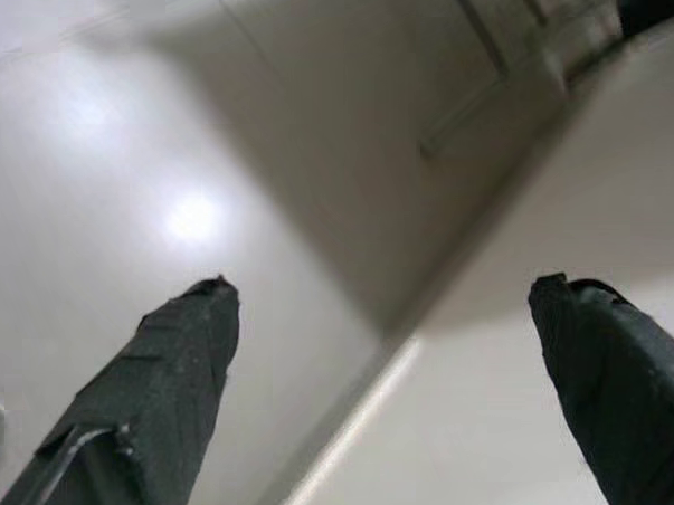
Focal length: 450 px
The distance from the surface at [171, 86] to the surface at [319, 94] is 26.0 cm.
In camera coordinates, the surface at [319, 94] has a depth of 84.1 cm.
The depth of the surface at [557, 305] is 8.9 cm.
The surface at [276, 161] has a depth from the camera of 79.7 cm.
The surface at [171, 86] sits 73.6 cm from the camera.
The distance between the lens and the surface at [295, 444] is 74.8 cm.
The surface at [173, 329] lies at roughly 7.6 cm from the camera.
